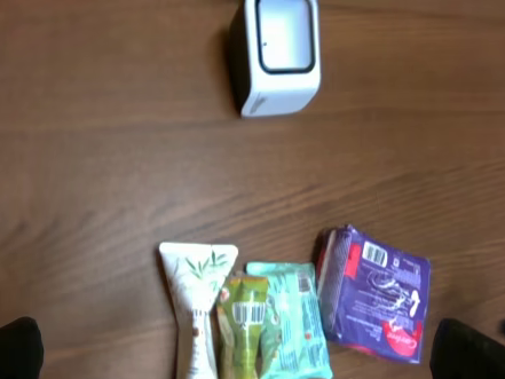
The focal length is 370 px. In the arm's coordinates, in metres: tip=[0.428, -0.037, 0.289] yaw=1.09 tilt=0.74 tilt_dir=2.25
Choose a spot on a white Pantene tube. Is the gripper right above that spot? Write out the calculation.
White Pantene tube: at (197, 263)
Going straight down, the gripper lands at: (125, 299)
Offset right in the picture: about 0.065 m
Offset up in the picture: about 0.036 m
Picture right, in the arm's axes = (cos(yaw), sin(yaw)) = (cos(1.09), sin(1.09)) = (0.462, 0.887)
Picture up, in the arm's axes = (-sin(yaw), cos(yaw)) = (-0.887, 0.462)
Move = offset right * picture right + offset up * picture up = 0.065 * (0.462, 0.887) + 0.036 * (-0.887, 0.462) = (-0.002, 0.074) m
Target = tip + move = (0.428, -0.037) + (-0.002, 0.074) = (0.426, 0.037) m
Distance to move = sqrt((-0.002)^2 + 0.074^2) = 0.074 m
Lined up (within 0.02 m)? 0.074 >= 0.02, so no
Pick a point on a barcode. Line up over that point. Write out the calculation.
Barcode: at (247, 310)
Going straight down, the gripper lands at: (125, 299)
Offset right in the picture: about 0.107 m
Offset up in the picture: about -0.008 m
Picture right, in the arm's axes = (cos(yaw), sin(yaw)) = (cos(1.09), sin(1.09)) = (0.462, 0.887)
Picture up, in the arm's axes = (-sin(yaw), cos(yaw)) = (-0.887, 0.462)
Move = offset right * picture right + offset up * picture up = 0.107 * (0.462, 0.887) + (-0.008) * (-0.887, 0.462) = (0.057, 0.091) m
Target = tip + move = (0.428, -0.037) + (0.057, 0.091) = (0.485, 0.054) m
Distance to move = sqrt(0.057^2 + 0.091^2) = 0.107 m
Lined up to begin with (within 0.02 m)? 0.107 >= 0.02, so no
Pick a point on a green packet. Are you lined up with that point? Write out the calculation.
Green packet: at (296, 361)
Going straight down, the gripper lands at: (125, 299)
Offset right in the picture: about 0.165 m
Offset up in the picture: about -0.059 m
Picture right, in the arm's axes = (cos(yaw), sin(yaw)) = (cos(1.09), sin(1.09)) = (0.462, 0.887)
Picture up, in the arm's axes = (-sin(yaw), cos(yaw)) = (-0.887, 0.462)
Move = offset right * picture right + offset up * picture up = 0.165 * (0.462, 0.887) + (-0.059) * (-0.887, 0.462) = (0.129, 0.119) m
Target = tip + move = (0.428, -0.037) + (0.129, 0.119) = (0.557, 0.082) m
Distance to move = sqrt(0.129^2 + 0.119^2) = 0.176 m
Lined up (within 0.02 m)? 0.176 >= 0.02, so no
